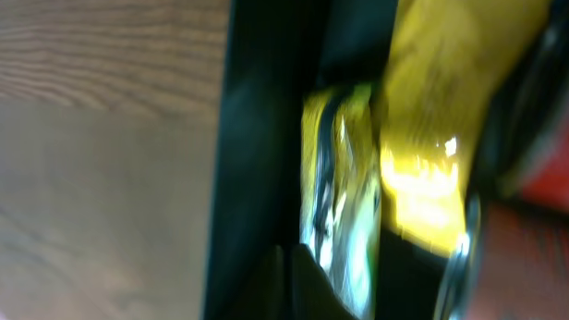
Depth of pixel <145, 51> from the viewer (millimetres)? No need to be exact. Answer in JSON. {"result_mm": 233}
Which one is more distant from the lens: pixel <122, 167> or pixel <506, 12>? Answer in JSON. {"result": "pixel <122, 167>"}
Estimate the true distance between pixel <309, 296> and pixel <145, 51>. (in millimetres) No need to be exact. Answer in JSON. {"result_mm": 235}
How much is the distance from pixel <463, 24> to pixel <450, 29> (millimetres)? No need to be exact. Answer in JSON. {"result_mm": 4}
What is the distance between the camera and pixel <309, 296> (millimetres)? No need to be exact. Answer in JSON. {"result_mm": 62}
